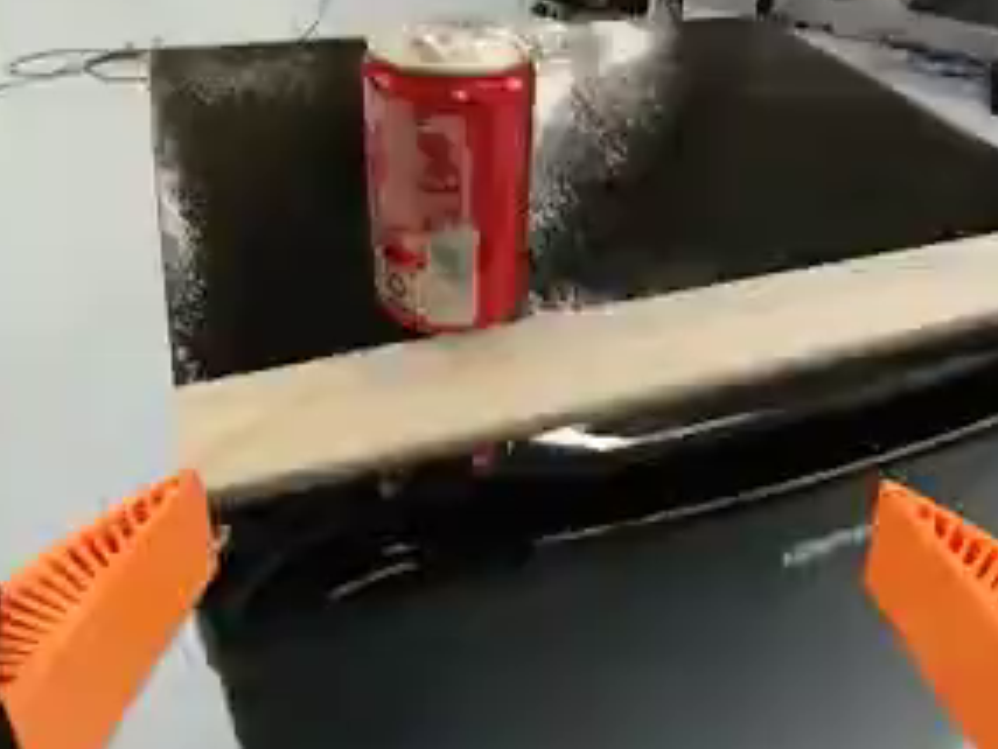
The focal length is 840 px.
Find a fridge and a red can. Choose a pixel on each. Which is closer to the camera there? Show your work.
Fridge: at (586, 733), depth ≈ 35.0 cm
Red can: at (449, 183), depth ≈ 27.5 cm
Comparison: 27.5 < 35.0
Closer: red can
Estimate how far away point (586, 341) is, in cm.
32.0
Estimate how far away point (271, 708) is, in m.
0.260
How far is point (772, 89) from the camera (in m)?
0.557
